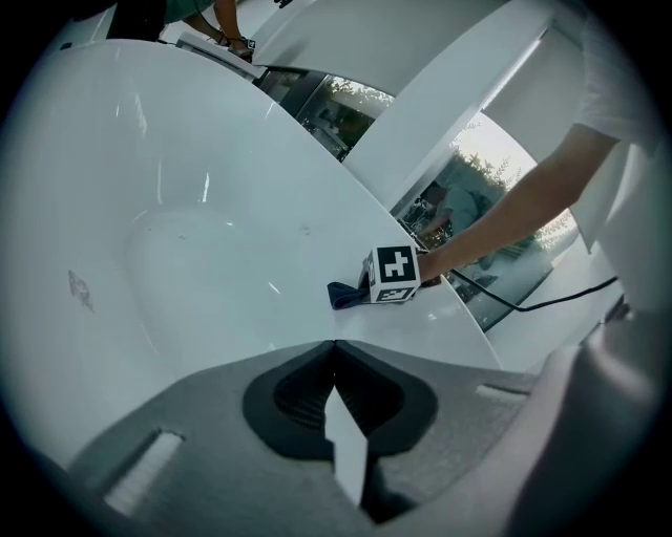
Operator: I'm trying to figure out if the spot at pixel x=454, y=327 or the spot at pixel x=316, y=237 is closer to the camera. Which?
Robot: spot at pixel x=454, y=327
Operator: Quick sanity check: the cloth at pixel x=345, y=295 more than 0.3 m out from the camera? Reply YES or NO.
Robot: YES
Operator: Farther one, the spot at pixel x=221, y=165 or the spot at pixel x=405, y=155?
Robot: spot at pixel x=221, y=165
